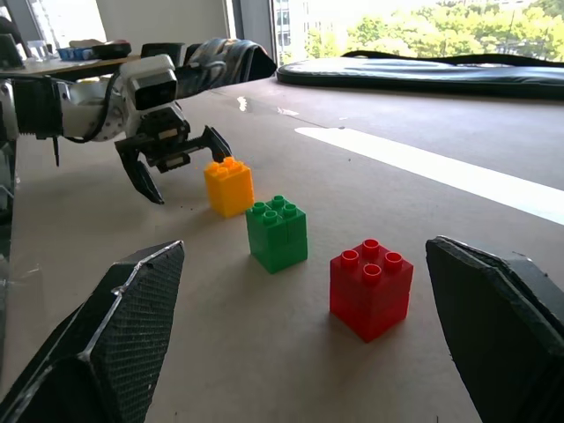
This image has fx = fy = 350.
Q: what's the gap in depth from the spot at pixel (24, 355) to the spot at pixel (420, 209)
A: About 3.7 inches further away.
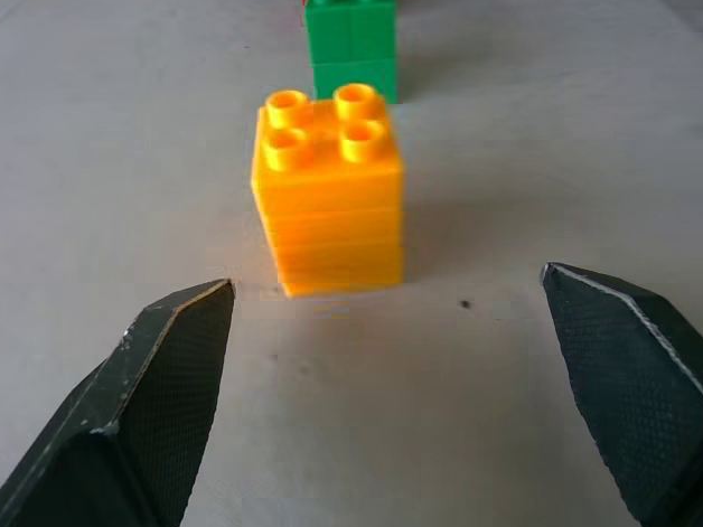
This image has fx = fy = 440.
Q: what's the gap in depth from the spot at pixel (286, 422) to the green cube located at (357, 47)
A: About 2.4 inches further away.
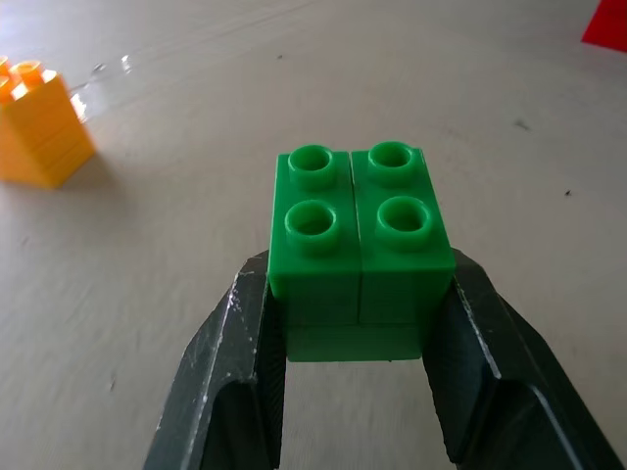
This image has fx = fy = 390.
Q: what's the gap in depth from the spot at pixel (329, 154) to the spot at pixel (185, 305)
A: About 2.2 inches further away.
